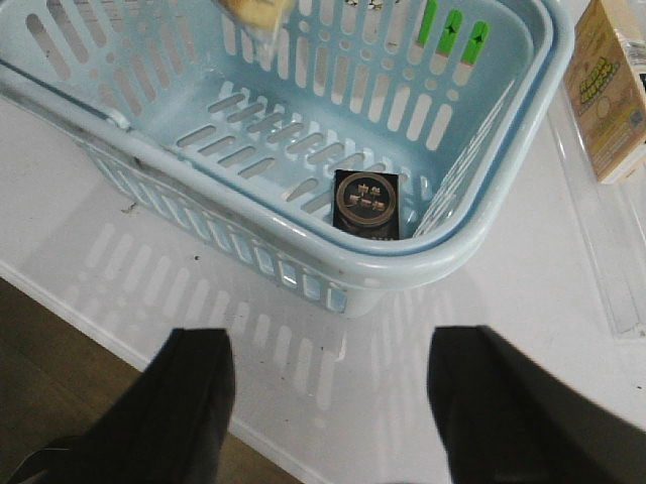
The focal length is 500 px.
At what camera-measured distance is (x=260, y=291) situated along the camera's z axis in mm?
402

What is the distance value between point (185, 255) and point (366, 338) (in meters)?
0.163

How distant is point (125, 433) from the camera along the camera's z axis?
78mm

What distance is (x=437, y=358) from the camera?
10.4cm

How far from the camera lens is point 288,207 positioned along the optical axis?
0.742 ft

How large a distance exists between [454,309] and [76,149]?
1.182ft

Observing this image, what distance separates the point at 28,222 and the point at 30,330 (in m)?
0.825

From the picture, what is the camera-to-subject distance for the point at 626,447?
0.223ft

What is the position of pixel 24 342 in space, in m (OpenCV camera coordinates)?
(-0.643, 0.244, 1.094)

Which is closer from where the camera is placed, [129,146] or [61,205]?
[129,146]

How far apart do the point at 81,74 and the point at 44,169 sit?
122 millimetres

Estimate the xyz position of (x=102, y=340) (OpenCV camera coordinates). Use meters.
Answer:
(-0.165, 0.084, 0.380)

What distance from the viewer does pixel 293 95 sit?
0.476m

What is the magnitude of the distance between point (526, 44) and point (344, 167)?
0.188m

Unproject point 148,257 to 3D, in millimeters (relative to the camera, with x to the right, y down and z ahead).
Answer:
(-140, 22, 410)

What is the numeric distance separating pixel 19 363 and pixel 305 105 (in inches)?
37.71

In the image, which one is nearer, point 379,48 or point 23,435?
point 379,48

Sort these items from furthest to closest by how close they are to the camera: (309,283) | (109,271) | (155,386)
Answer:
(109,271)
(309,283)
(155,386)

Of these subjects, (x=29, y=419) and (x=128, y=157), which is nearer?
(x=128, y=157)

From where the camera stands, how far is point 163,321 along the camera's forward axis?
38.8cm

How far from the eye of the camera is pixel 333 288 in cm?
31.3

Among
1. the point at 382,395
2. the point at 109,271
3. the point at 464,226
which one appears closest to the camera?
the point at 464,226

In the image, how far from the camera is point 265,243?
0.237m
